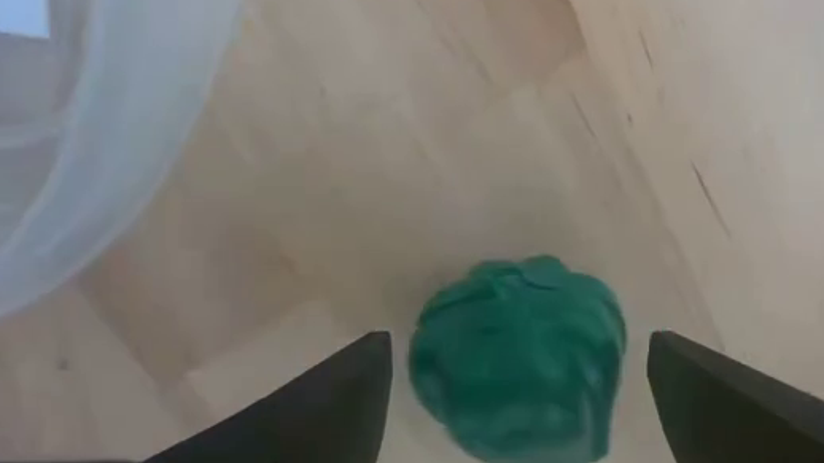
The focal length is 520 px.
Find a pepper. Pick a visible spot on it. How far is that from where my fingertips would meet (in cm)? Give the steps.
Where the fingertips would meet: pixel (530, 347), depth: about 10.9 cm
Pepper: pixel (519, 365), depth: about 9.9 cm
Ahead = object depth - fingertip depth = 9.9 - 10.9 = -1.0 cm
Right of the fingertips: about -0.3 cm
Down from the fingertips: about 0.2 cm
Total distance = sqrt(ahead^2 + right^2 + down^2) = sqrt((-1.0)^2 + (-0.3)^2 + 0.2^2) = 1.1 cm
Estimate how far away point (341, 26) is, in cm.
11.8
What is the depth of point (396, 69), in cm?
12.2
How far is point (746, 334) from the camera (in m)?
0.154
